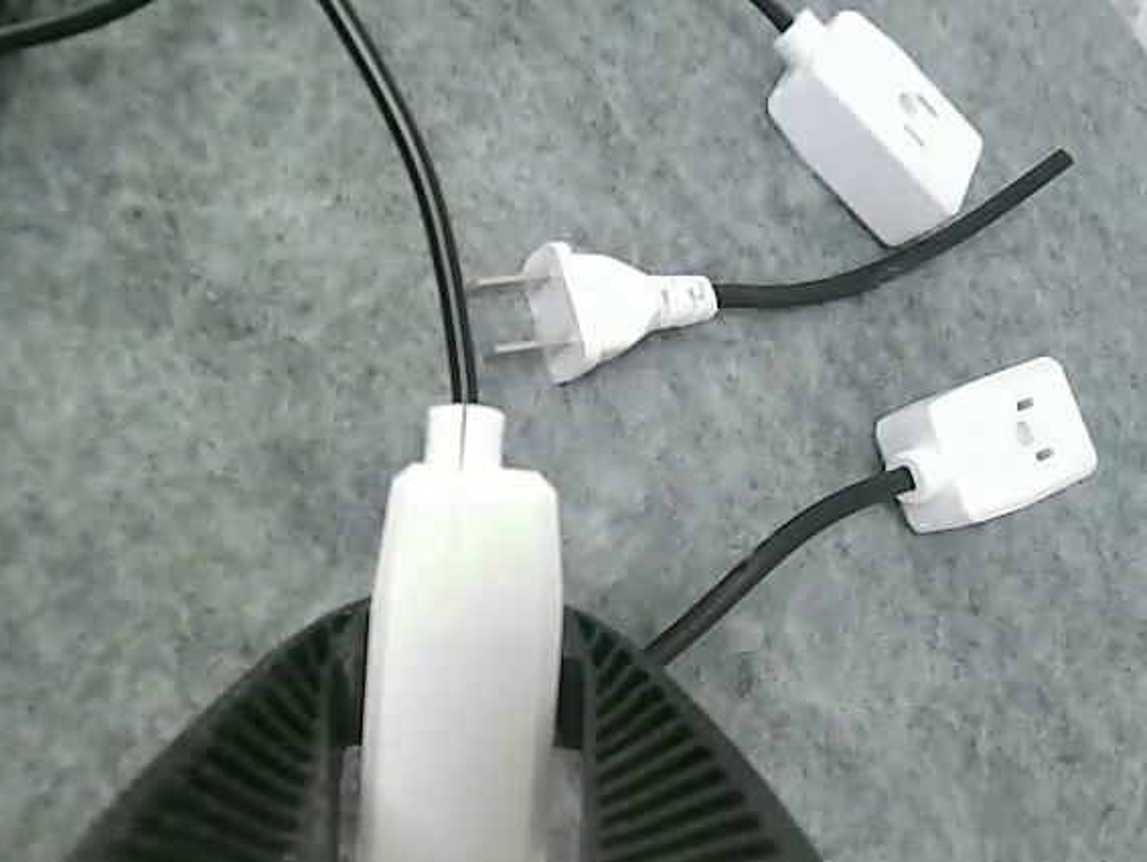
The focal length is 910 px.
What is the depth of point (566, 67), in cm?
19.3
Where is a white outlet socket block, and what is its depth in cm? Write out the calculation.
Position in the image: (461, 710)
Endpoints: (367, 654), (559, 668)
Size in pixels = sqrt((559 - 367)**2 + (668 - 654)**2) = 193 px
True size ~ 2.4 cm
Depth = focal length * true size / size in pixels = 910 * 2.4 / 193 = 11.3 cm
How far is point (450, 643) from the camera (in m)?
0.114
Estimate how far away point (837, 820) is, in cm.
17.9
